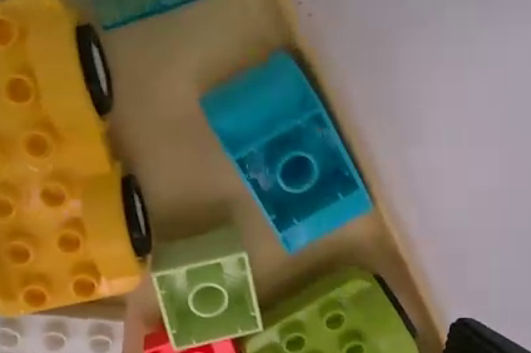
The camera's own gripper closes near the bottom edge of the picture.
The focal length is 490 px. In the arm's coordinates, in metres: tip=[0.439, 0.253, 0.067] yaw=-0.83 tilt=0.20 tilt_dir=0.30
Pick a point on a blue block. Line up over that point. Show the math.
Blue block: pixel (289, 153)
Going straight down, the gripper lands at: (199, 206)
Error right in the image ≈ 0.028 m
Error up in the image ≈ 0.023 m
Image right, in the arm's axes = (cos(yaw), sin(yaw)) = (cos(-0.83), sin(-0.83)) = (0.675, -0.738)
Image up, in the arm's axes = (-sin(yaw), cos(yaw)) = (0.738, 0.675)
Move = error right × image right + error up × image up = 0.028 × (0.675, -0.738) + 0.023 × (0.738, 0.675) = (0.036, -0.005) m
Target = tip + move = (0.439, 0.253) + (0.036, -0.005) = (0.475, 0.248) m
Length of the move = √(0.036² + (-0.005)²) = 0.036 m
Lined up before the move (within 0.02 m)? 0.036 ≥ 0.02, so no
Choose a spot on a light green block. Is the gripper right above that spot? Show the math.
Light green block: pixel (208, 297)
Going straight down, the gripper lands at: (199, 206)
Error right in the image ≈ 0.003 m
Error up in the image ≈ -0.028 m
Image right, in the arm's axes = (cos(yaw), sin(yaw)) = (cos(-0.83), sin(-0.83)) = (0.675, -0.738)
Image up, in the arm's axes = (-sin(yaw), cos(yaw)) = (0.738, 0.675)
Move = error right × image right + error up × image up = 0.003 × (0.675, -0.738) + (-0.028) × (0.738, 0.675) = (-0.019, -0.021) m
Target = tip + move = (0.439, 0.253) + (-0.019, -0.021) = (0.420, 0.232) m
Length of the move = √((-0.019)² + (-0.021)²) = 0.028 m
Lined up (within 0.02 m)? 0.028 ≥ 0.02, so no
